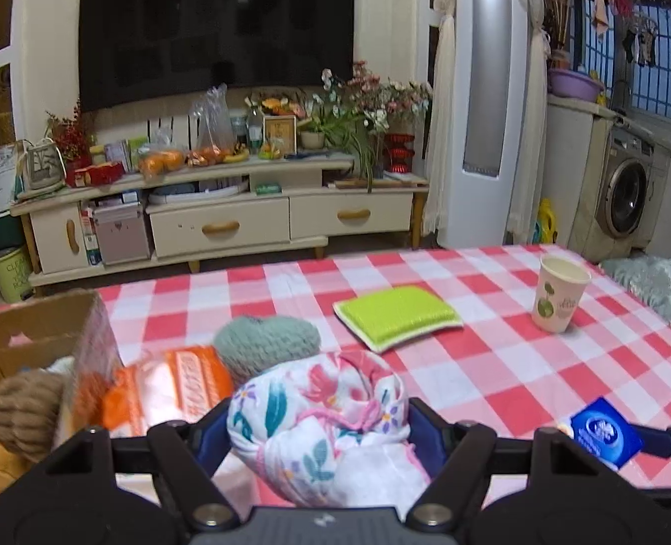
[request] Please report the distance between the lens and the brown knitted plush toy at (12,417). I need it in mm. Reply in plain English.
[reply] The depth of the brown knitted plush toy at (12,417) is 127 mm.
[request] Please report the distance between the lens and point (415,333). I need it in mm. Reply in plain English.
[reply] The depth of point (415,333) is 353 mm.
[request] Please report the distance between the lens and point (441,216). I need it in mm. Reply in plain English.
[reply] The depth of point (441,216) is 1471 mm.
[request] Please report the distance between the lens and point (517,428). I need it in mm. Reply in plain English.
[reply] The depth of point (517,428) is 258 mm.
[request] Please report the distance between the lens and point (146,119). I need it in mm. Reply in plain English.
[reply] The depth of point (146,119) is 1265 mm.
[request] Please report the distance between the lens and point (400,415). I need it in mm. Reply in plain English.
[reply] The depth of point (400,415) is 109 mm.
